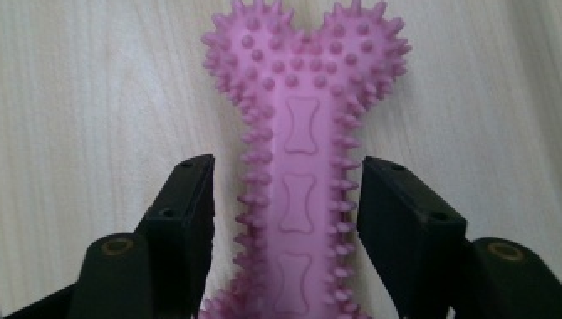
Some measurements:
The pink bone at (302, 182) — depth in centimeters? Answer in a sentence.
Answer: Relative to the camera, the pink bone at (302, 182) sits at a depth of 9.8 cm.
Estimate the camera's range to the table at (66, 81). Use centimeters. Answer in a sentence.
Answer: The depth of the table at (66, 81) is 12.7 cm.
Which is nearest the camera out of the point at (519, 172) and the point at (301, 235)? Answer in a sentence.
Answer: Of the point at (519, 172) and the point at (301, 235), the one in front from the camera's view is the point at (301, 235).
Tell me how far into the scene the point at (168, 229) sits, measured from the camera. Use centimeters. Answer in a sentence.
Answer: The picture puts the point at (168, 229) at a depth of 6.7 cm.
the depth at the point at (378, 133) in centimeters? Answer in a sentence.
Answer: Along the camera's viewing axis, the point at (378, 133) is 12.7 cm out.
